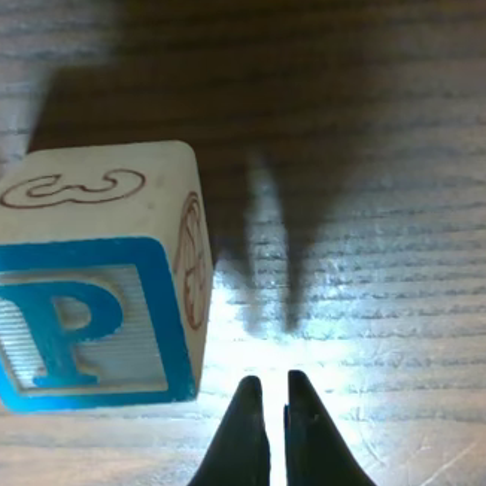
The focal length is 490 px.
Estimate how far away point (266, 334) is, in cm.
10.5
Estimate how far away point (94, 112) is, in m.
0.08
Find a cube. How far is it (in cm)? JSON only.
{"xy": [69, 266], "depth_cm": 5.9}
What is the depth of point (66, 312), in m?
0.06
